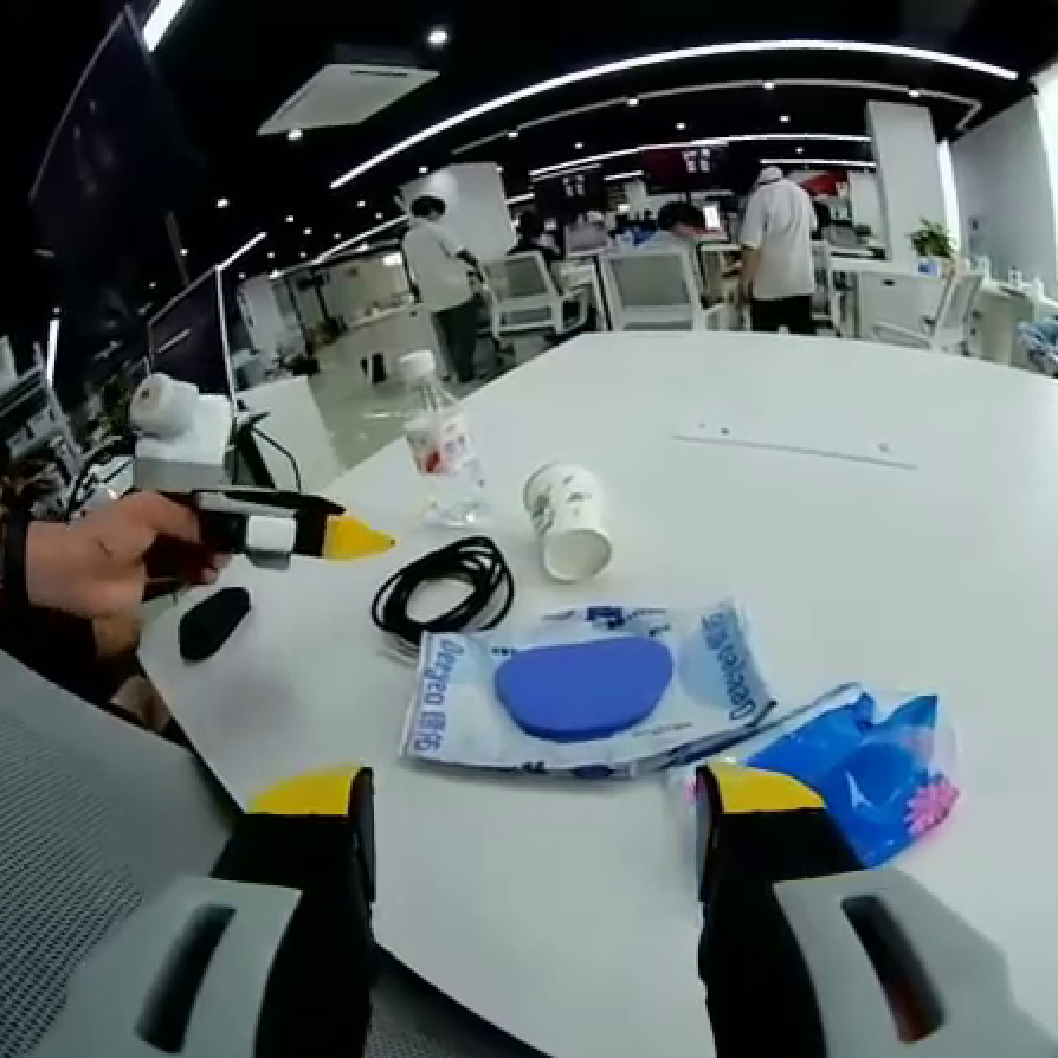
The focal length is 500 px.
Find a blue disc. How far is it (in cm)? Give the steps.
Position in the image: (571, 692)
Endpoints: (501, 700), (668, 682)
Span in the image = √((668 − 501)² + (700 − 682)²) = 168 px
Real span ≈ 9.9 cm
Depth = focal length × real span ÷ span in the image = 500 × 9.9 ÷ 168 = 29.5 cm
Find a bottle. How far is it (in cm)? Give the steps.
Position in the image: (439, 436)
Endpoints: (413, 447), (468, 431)
Span in the image = √((468 − 413)² + (447 − 431)²) = 57 px
Real span ≈ 5.3 cm
Depth = focal length × real span ÷ span in the image = 500 × 5.3 ÷ 57 = 46.5 cm
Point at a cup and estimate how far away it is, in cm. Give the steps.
Position in the image: (564, 498)
Endpoints: (553, 465), (588, 578)
Span in the image = √((588 − 553)² + (578 − 465)²) = 118 px
Real span ≈ 9.5 cm
Depth = focal length × real span ÷ span in the image = 500 × 9.5 ÷ 118 = 40.3 cm
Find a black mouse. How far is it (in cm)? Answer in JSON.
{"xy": [207, 626], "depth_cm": 43.1}
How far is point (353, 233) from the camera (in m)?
4.528
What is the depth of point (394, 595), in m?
0.400
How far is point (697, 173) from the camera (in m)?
2.256
